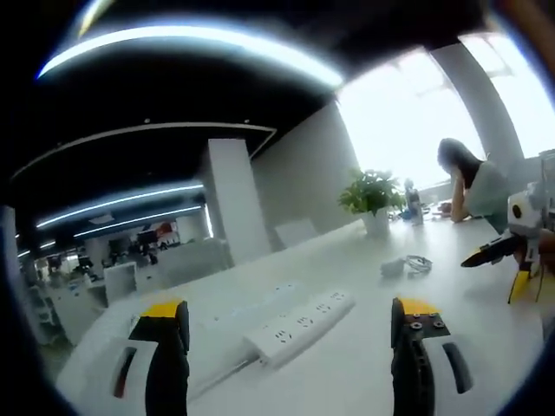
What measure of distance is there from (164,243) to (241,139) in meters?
3.150

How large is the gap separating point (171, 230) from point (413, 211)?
191.71 inches

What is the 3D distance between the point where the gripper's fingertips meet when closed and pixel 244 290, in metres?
0.479

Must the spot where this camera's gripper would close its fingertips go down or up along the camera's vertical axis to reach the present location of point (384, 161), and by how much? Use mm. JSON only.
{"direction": "up", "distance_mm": 755}

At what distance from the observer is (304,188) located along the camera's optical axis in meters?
3.048

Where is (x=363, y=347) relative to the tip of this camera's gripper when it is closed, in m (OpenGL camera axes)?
(0.107, -0.121, -0.059)

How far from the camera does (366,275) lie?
42.3 centimetres

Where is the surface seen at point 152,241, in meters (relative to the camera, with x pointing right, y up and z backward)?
(-3.339, -0.571, -3.709)

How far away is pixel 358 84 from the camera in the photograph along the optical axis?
6.031 ft

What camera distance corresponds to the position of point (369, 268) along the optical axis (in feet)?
1.510

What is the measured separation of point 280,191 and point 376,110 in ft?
7.573

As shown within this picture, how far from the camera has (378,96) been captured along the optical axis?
1710 millimetres

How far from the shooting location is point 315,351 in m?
0.207

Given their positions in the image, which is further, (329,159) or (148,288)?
(329,159)

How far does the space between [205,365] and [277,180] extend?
350.4 cm

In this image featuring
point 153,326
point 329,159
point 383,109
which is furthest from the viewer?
point 329,159

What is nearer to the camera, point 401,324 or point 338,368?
point 401,324

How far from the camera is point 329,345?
0.700 ft

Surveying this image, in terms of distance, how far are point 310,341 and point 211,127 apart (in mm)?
3072

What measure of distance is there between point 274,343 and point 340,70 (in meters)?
2.608

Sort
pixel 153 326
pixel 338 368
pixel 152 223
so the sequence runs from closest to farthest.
1. pixel 153 326
2. pixel 338 368
3. pixel 152 223

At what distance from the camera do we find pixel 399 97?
1526 mm

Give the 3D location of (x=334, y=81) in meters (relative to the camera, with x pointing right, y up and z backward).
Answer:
(0.650, 1.826, -1.871)

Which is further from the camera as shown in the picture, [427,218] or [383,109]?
[383,109]

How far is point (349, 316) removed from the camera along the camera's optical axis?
0.893 ft

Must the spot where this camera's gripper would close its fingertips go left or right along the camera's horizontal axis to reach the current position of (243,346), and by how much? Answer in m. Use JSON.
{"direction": "left", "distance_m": 0.067}

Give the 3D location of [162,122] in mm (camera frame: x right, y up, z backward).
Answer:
(-1697, 1328, -1862)
